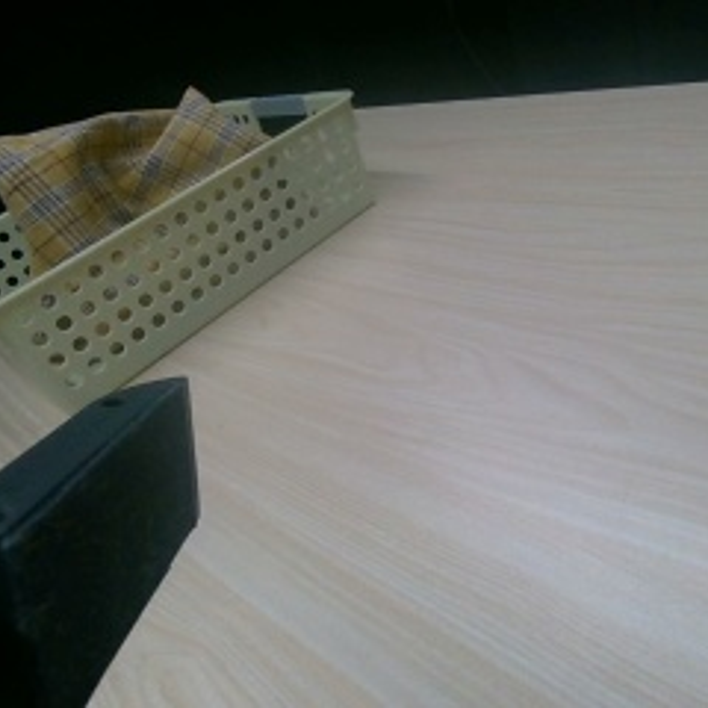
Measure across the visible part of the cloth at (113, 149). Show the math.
Actual size ≈ 14.0 cm
Edge pixels: (6, 206), (207, 100)
Apparent size = √((207 - 6)² + (206 - 100)²) = 227 px
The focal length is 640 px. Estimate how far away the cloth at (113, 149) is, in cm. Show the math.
Distance = focal length × actual size / apparent size = 640 × 14.0 / 227 = 39.5 cm
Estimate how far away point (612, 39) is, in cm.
155.9
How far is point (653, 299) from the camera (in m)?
0.301
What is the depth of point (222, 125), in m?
0.420
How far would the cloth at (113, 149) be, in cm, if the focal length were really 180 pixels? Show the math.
Distance = focal length × actual size / apparent size = 180 × 14.0 / 227 = 11.1 cm
